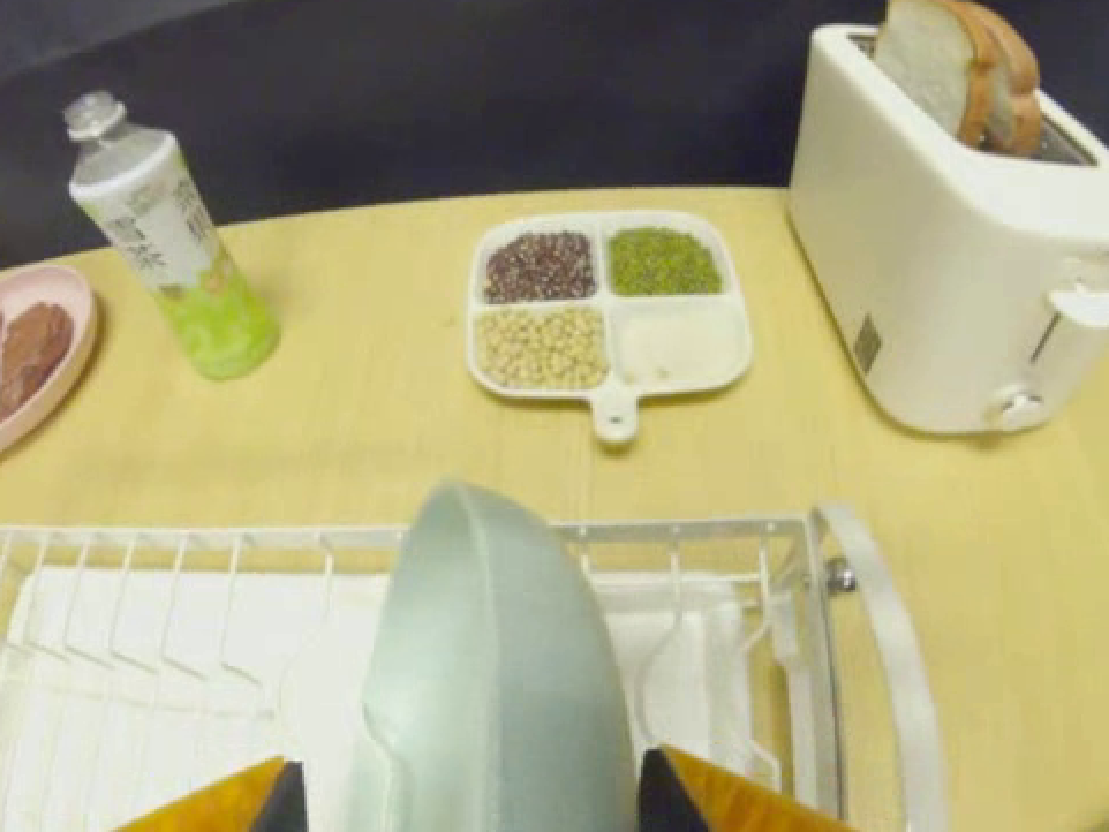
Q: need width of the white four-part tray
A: about 17.3 cm
